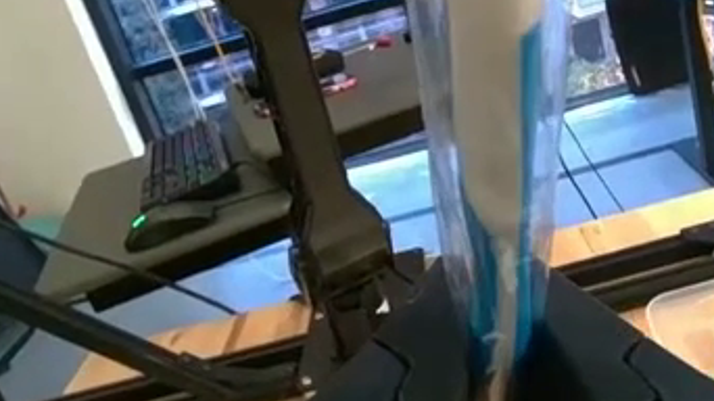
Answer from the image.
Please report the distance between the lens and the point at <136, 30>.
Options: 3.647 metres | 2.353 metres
3.647 metres
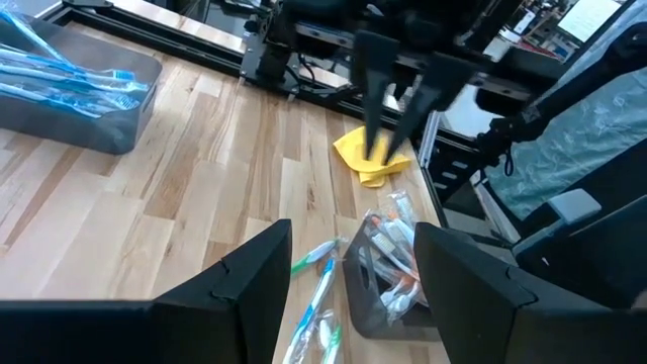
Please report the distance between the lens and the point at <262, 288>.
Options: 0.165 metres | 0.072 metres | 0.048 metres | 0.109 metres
0.072 metres
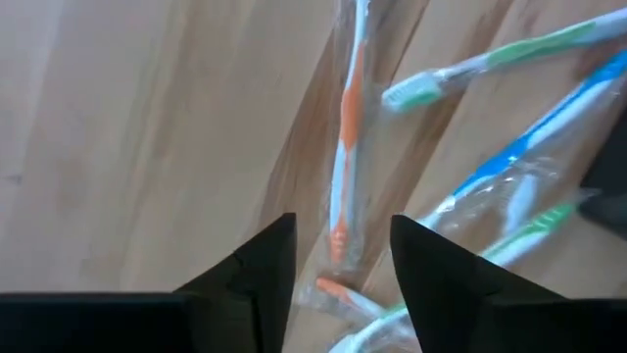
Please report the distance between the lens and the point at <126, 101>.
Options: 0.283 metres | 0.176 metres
0.176 metres
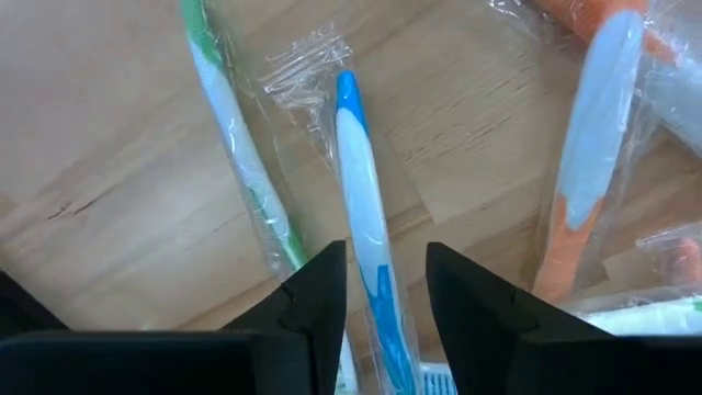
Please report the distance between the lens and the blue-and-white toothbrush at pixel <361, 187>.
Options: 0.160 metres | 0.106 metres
0.106 metres
